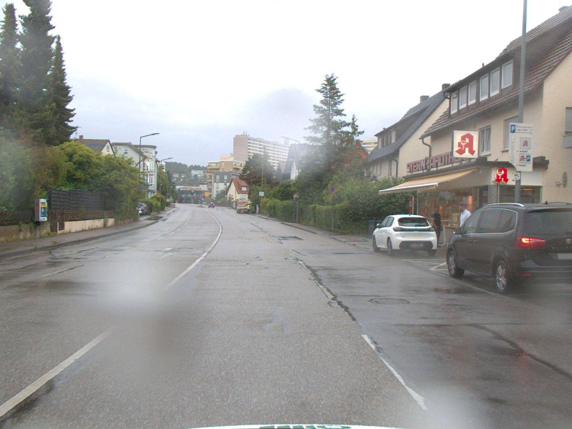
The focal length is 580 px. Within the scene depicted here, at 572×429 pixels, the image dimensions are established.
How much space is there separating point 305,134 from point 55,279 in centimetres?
4653

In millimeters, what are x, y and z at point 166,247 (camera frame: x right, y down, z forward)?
(-5042, 1309, 24190)

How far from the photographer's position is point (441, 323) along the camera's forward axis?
798cm

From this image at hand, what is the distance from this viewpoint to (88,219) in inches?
1465

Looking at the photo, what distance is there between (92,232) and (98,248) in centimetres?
1052

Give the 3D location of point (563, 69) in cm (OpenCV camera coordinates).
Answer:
(1094, -544, 2295)

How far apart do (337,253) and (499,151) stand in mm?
10569

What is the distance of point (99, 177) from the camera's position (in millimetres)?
45187

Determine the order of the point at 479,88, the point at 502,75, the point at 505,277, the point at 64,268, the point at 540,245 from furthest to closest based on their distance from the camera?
the point at 479,88 → the point at 502,75 → the point at 64,268 → the point at 505,277 → the point at 540,245

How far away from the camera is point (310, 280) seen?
1316cm

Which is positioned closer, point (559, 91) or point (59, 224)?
point (559, 91)

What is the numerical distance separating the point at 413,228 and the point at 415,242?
49cm

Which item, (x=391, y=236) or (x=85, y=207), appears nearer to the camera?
(x=391, y=236)

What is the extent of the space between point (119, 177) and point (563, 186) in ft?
105

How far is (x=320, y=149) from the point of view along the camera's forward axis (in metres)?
59.6

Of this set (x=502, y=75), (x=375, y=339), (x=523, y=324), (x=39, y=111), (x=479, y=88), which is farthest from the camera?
(x=39, y=111)

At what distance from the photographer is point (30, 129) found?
114 ft

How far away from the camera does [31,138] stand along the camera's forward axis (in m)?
28.2

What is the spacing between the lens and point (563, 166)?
2296 centimetres

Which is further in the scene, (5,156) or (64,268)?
(5,156)

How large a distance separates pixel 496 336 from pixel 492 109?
877 inches

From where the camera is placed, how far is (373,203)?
38250 millimetres

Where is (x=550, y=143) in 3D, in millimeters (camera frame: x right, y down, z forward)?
(10391, -2663, 22897)
